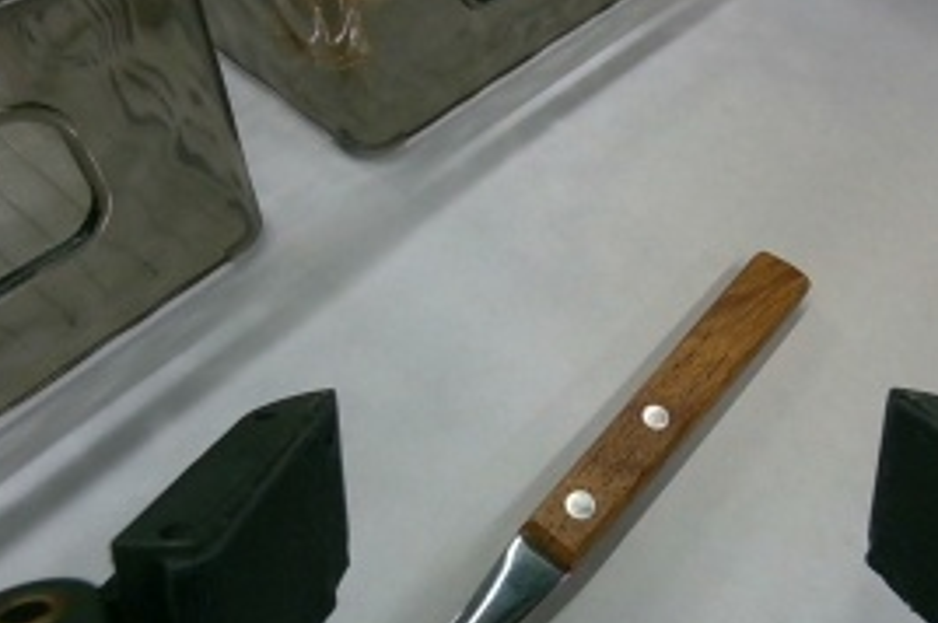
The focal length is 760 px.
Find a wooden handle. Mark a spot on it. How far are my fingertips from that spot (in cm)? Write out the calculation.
Where the fingertips would meet: at (613, 432), depth ≈ 11.4 cm
Wooden handle: at (694, 372), depth ≈ 16.9 cm
Forward = object depth - fingertip depth = 16.9 - 11.4 = 5.5 cm
Right of the fingertips ≈ 2.3 cm
Down from the fingertips ≈ -1.0 cm
Straight-line distance = √(forward² + right² + down²) = √(5.5² + 2.3² + (-1.0)²) = 6.0 cm
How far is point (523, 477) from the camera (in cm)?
16.3
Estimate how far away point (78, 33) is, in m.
0.118
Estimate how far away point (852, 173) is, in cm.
22.4
